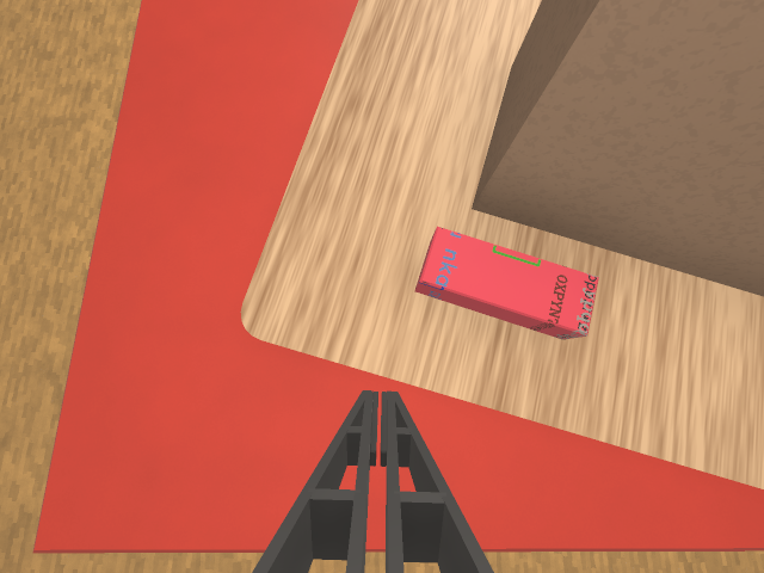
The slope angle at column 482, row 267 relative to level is 0 deg.
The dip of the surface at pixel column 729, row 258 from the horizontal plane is 90 deg.
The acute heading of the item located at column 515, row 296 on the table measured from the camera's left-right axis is 18 deg.
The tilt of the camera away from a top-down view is 13 deg.
